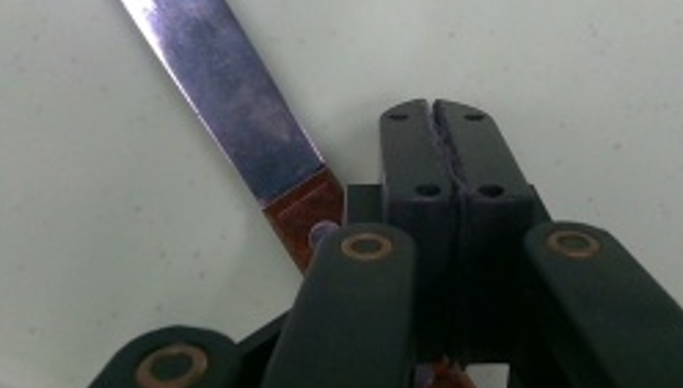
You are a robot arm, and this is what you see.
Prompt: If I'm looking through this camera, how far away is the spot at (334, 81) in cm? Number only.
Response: 10.5

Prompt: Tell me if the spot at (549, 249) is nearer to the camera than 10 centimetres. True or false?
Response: True

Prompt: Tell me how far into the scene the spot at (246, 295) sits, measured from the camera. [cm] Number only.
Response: 10.6

